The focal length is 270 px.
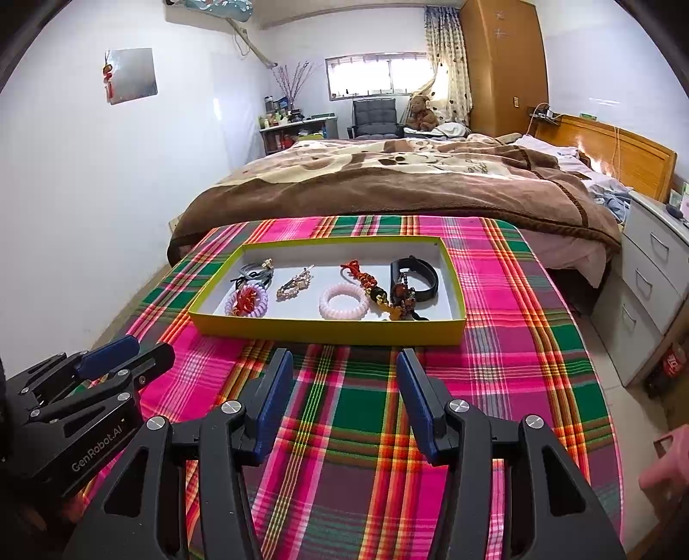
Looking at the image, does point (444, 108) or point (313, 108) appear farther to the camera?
point (313, 108)

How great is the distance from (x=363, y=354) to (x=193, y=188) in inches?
75.93

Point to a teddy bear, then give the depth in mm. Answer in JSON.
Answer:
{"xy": [420, 112], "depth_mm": 2181}

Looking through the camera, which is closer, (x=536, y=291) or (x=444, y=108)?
(x=536, y=291)

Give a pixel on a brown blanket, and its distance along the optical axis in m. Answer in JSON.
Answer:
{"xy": [387, 185], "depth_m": 0.788}

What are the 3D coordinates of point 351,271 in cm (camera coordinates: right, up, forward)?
(1.1, 2.2, 32.1)

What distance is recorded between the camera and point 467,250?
34.5cm

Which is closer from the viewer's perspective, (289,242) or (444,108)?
(289,242)

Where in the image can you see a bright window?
(374,77)

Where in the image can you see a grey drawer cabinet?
(650, 275)

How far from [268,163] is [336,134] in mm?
1861

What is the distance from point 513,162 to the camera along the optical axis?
3.194 feet

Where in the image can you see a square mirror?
(131, 75)

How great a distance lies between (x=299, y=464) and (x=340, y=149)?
4.917ft

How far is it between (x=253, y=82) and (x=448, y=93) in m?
2.03

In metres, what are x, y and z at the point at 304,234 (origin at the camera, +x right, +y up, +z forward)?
(-0.065, 0.093, 0.439)

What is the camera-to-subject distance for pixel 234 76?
1.74 meters

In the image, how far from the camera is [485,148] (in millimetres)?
1093

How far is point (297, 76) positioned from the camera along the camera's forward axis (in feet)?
7.37

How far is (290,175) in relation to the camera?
921 millimetres

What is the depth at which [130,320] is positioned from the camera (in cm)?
30.5

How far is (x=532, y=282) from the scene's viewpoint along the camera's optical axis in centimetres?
27.3
